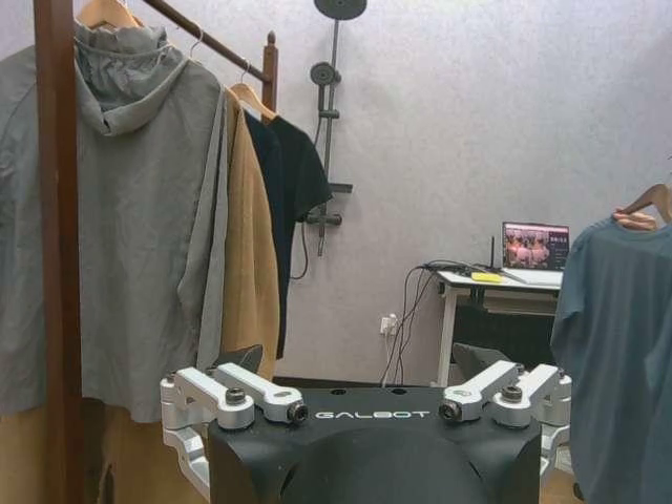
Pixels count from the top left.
Q1. If you measured from the camera, would the spot at pixel (412, 340) or the spot at pixel (104, 102) be closer? Reply in plain English.
A1. Between the spot at pixel (412, 340) and the spot at pixel (104, 102), the lens is nearest to the spot at pixel (104, 102).

Q2. If you measured from the camera, would the spot at pixel (83, 244) or the spot at pixel (339, 314) be closer? Reply in plain English.
A2. Between the spot at pixel (83, 244) and the spot at pixel (339, 314), the lens is nearest to the spot at pixel (83, 244).

Q3. If you measured from the camera, would the spot at pixel (521, 40) or the spot at pixel (274, 273) be closer? Reply in plain English.
A3. Between the spot at pixel (521, 40) and the spot at pixel (274, 273), the lens is nearest to the spot at pixel (274, 273).

Q4. Now find how far the spot at pixel (521, 40) is from the spot at pixel (412, 340). (Unit: metres) Roughly is fine. Reply in plain English.
A4. A string stretched from the spot at pixel (412, 340) to the spot at pixel (521, 40) would measure 1.6 m.

Q5. If you measured straight from the spot at pixel (274, 273) to the spot at pixel (104, 102) with a ruler, what would you get? (Unit: metres) Roughly is fine. Reply in plain English.
A5. The real-world distance between the spot at pixel (274, 273) and the spot at pixel (104, 102) is approximately 0.4 m.

Q6. Camera-to-spot at pixel (581, 213) range? (Unit: metres) Roughly is fine. Reply in plain English.
A6. Relative to the camera, the spot at pixel (581, 213) sits at a depth of 2.2 m.

Q7. Distance of the spot at pixel (83, 244) relative to the spot at pixel (339, 314)? (Unit: metres) Roughly is fine. Reply in plain English.
A7. The segment joining the spot at pixel (339, 314) and the spot at pixel (83, 244) has a length of 1.6 m.

